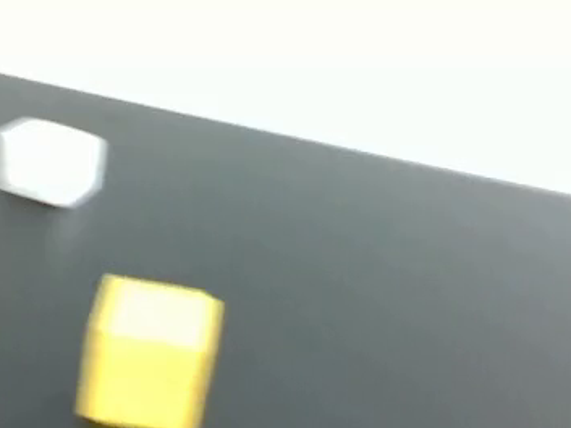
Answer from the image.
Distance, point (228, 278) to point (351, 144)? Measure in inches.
About 7.3 in.
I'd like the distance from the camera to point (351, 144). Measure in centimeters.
About 53.5 cm.
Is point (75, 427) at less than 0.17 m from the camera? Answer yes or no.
No.
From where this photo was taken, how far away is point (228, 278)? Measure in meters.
About 0.371 m.
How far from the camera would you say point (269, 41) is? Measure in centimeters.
About 52.8 cm.
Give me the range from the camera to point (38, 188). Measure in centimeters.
About 39.2 cm.
